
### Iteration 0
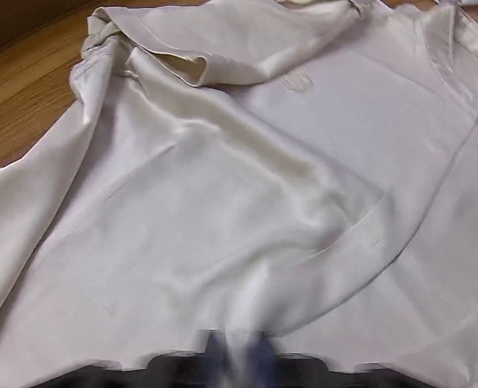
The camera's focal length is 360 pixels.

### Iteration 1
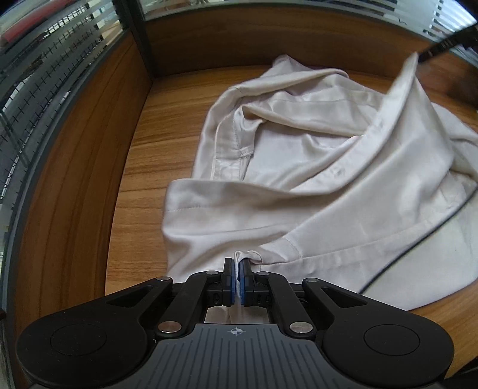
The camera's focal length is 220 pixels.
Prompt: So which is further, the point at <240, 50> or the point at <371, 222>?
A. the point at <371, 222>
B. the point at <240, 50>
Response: B. the point at <240, 50>

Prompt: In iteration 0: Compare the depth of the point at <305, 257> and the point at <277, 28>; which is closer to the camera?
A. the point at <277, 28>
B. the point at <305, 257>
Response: B. the point at <305, 257>

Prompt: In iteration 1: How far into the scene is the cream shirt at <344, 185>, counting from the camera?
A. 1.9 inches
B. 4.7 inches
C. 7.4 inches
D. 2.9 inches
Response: C. 7.4 inches

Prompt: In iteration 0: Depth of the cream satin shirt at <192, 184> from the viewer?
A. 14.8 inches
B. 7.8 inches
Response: B. 7.8 inches

